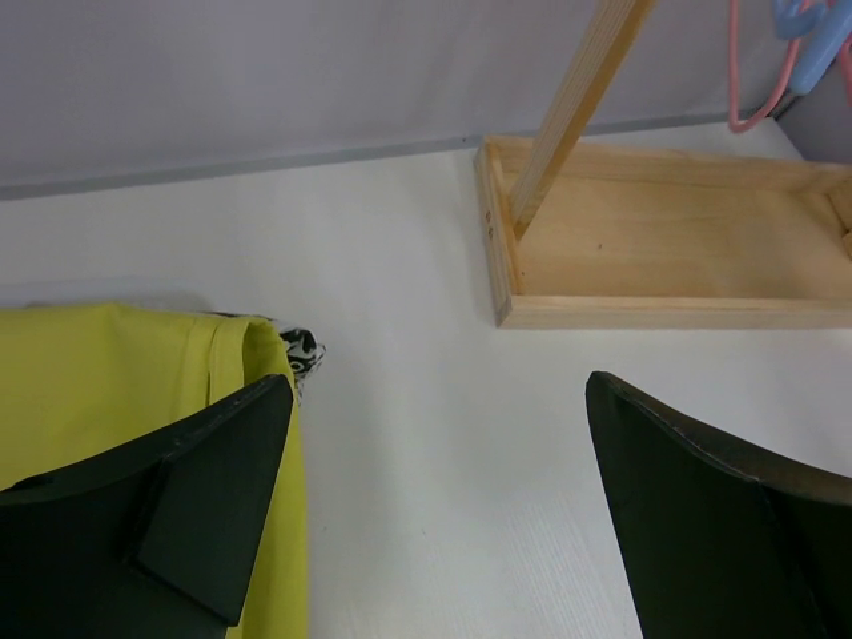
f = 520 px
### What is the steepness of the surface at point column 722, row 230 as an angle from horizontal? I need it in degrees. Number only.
0

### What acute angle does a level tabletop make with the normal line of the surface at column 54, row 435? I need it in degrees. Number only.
80

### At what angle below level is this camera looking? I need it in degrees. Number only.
62

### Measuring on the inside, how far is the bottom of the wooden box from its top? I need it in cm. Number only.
4.5

